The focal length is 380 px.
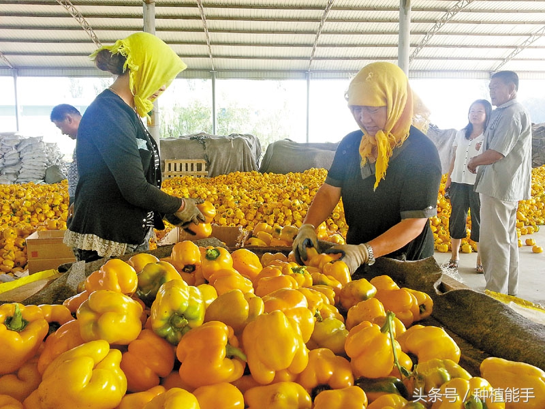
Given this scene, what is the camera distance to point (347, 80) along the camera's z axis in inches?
691

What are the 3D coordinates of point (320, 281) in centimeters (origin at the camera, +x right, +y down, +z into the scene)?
(21, 34, 171)

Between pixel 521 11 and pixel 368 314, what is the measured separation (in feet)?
54.2

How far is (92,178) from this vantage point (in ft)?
7.39

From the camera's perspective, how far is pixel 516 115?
4207mm

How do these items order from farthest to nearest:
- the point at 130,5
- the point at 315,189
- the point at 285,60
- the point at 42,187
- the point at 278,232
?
the point at 285,60 → the point at 130,5 → the point at 42,187 → the point at 315,189 → the point at 278,232

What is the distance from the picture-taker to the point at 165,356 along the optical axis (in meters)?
1.05

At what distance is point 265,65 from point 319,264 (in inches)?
634

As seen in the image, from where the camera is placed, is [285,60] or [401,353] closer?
[401,353]

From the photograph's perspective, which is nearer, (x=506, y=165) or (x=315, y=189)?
(x=506, y=165)

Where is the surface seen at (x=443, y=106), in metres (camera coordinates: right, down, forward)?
(8.51, -4.88, 19.14)

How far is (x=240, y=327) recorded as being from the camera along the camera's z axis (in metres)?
1.11

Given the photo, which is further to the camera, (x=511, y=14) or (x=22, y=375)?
(x=511, y=14)

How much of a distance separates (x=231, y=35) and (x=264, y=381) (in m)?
15.3

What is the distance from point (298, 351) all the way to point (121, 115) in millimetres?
1710

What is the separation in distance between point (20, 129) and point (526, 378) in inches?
804

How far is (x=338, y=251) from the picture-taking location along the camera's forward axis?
6.46ft

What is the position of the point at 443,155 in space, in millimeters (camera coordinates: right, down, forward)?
(4972, -1414, 11133)

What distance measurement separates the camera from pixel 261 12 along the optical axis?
13258 mm

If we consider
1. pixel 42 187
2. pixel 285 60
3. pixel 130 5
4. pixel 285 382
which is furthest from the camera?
pixel 285 60

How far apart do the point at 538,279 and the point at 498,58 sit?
15257 millimetres

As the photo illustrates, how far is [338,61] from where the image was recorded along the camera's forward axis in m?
16.6

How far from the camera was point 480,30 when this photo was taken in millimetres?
14828
